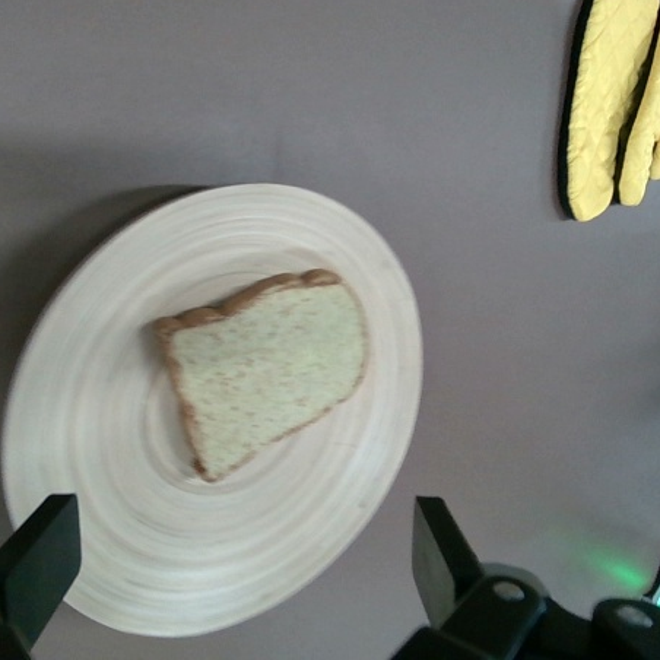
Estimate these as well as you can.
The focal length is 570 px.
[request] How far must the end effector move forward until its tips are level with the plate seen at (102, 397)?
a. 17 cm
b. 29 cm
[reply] a.
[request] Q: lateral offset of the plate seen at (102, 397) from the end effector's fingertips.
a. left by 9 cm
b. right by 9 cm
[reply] a.
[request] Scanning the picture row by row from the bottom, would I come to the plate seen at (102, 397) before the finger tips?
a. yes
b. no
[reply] b.
